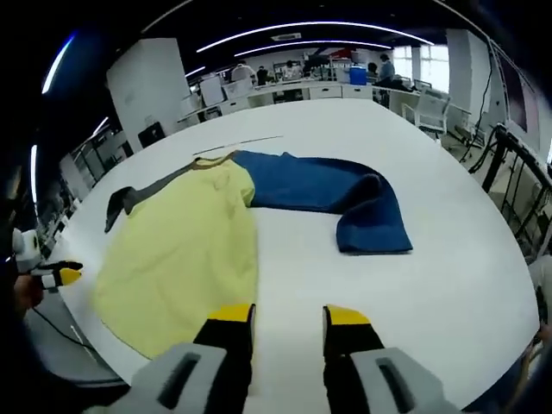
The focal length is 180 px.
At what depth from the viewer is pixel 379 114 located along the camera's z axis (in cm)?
53.9

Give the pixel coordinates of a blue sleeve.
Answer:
(341, 194)

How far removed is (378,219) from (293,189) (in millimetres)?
128

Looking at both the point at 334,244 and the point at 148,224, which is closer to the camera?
the point at 334,244

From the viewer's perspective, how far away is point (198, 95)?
190.5 centimetres

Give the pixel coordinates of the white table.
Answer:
[449,259]

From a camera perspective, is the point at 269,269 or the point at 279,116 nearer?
the point at 269,269

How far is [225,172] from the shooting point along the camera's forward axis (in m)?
0.330

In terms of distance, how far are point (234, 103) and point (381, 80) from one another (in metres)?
1.988

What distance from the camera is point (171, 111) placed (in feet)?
6.666

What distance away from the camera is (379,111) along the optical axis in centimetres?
56.8

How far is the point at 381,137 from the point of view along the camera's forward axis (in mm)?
376

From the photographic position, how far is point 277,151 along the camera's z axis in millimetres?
380

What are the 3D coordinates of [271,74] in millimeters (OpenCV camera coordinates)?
(-434, -4600, 4305)

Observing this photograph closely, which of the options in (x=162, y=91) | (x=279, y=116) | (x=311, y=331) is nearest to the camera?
(x=311, y=331)

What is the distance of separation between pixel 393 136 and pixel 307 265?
421 millimetres

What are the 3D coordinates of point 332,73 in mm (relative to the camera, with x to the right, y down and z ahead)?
(1377, -4304, 3859)

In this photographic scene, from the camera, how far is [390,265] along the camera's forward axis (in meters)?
0.158

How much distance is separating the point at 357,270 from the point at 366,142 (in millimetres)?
322
